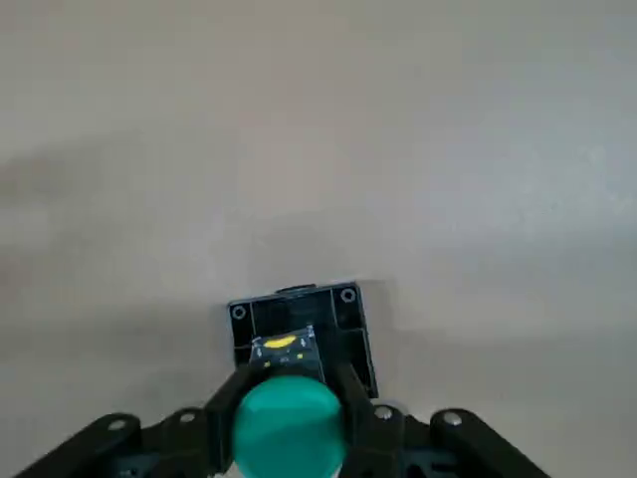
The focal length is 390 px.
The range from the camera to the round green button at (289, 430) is 0.125 metres.
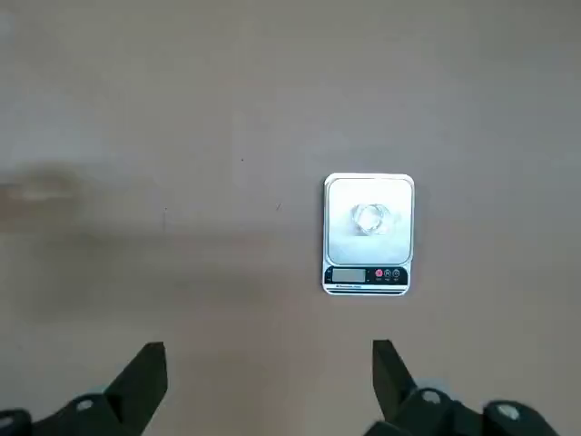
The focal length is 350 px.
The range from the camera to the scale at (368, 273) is 0.582 metres.
